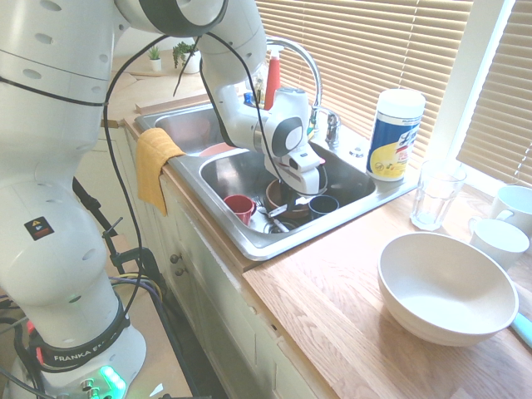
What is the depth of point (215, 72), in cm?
54.5
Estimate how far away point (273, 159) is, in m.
0.900
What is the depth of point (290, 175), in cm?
84.5
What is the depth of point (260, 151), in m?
0.721
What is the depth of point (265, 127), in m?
0.685
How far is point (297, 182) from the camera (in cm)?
82.8
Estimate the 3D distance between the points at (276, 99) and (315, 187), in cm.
23.1
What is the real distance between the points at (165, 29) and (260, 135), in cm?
35.3
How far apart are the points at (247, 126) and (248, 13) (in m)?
0.265
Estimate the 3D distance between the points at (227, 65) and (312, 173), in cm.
36.1
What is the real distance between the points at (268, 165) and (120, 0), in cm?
61.2
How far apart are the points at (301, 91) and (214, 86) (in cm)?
21.6
